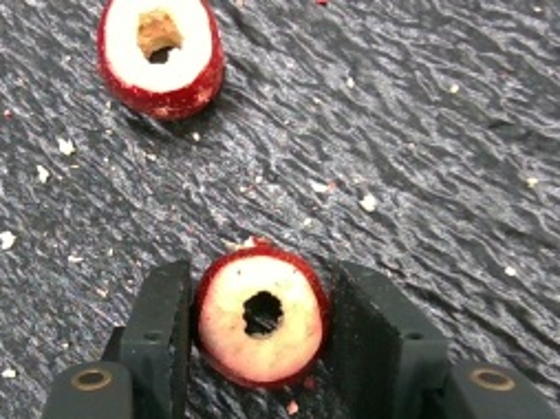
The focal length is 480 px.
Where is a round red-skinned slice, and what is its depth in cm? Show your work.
Position in the image: (159, 51)
Endpoints: (100, 60), (223, 60)
Size in the image = 223 - 100 = 123 px
True size ≈ 2.8 cm
Depth = focal length * true size / size in the image = 480 * 2.8 / 123 = 10.9 cm
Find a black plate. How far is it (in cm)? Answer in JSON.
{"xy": [481, 104], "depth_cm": 10.7}
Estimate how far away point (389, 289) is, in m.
0.084
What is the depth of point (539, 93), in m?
0.103
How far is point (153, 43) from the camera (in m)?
0.112
